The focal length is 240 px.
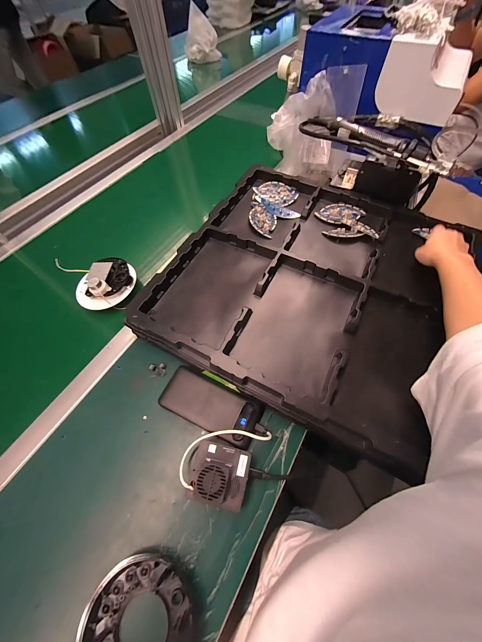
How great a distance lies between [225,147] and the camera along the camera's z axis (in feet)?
3.23

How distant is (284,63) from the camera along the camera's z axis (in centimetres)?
58.9

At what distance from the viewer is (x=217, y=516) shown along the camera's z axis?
32.5 cm

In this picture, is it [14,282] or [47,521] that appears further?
[14,282]

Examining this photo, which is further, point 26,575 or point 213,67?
point 213,67

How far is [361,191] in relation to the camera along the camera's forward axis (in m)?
0.54

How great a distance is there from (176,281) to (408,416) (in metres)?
0.42

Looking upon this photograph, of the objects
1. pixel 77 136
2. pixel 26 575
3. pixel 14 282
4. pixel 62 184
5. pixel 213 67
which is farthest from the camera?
pixel 77 136

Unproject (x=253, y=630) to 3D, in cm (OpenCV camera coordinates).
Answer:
(1.6, 39.5, 30.1)

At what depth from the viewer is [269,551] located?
0.40m

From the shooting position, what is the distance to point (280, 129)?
58.6cm

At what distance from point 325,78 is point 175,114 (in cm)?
58.3

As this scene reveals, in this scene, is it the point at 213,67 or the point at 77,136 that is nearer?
the point at 213,67

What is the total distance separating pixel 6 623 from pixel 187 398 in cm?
34.6

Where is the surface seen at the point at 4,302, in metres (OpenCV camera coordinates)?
(-0.653, -0.051, 0.654)

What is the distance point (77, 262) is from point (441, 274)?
3.405 feet

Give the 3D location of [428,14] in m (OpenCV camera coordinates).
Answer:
(0.335, -0.548, 0.422)

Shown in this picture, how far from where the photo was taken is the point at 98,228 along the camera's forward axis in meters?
0.90

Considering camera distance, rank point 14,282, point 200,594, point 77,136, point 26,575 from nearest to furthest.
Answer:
point 200,594
point 26,575
point 14,282
point 77,136

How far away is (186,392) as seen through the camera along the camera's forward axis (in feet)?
1.28

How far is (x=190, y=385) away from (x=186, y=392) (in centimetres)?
1.3

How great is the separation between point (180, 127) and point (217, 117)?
151 millimetres

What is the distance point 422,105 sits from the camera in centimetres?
47.2
